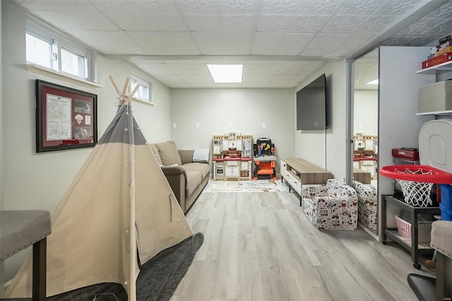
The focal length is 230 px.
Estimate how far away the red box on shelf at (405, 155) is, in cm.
232.6
